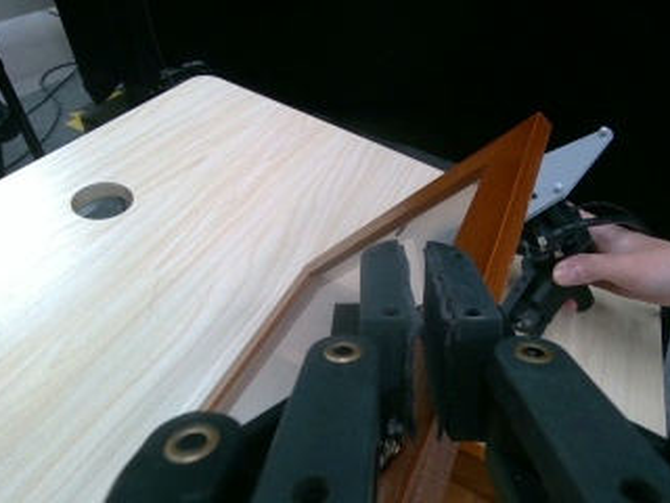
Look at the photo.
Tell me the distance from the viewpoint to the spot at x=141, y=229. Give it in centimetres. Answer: Maybe 41.5 centimetres.
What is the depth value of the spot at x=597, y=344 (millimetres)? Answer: About 396 millimetres.
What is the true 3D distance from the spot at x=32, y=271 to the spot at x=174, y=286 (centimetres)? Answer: About 10.7 centimetres, straight-line.
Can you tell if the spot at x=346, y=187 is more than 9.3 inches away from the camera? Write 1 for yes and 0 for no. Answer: 1
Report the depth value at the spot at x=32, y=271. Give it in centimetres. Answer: I'd estimate 37.0 centimetres.
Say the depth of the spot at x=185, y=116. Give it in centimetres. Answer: Approximately 54.0 centimetres.
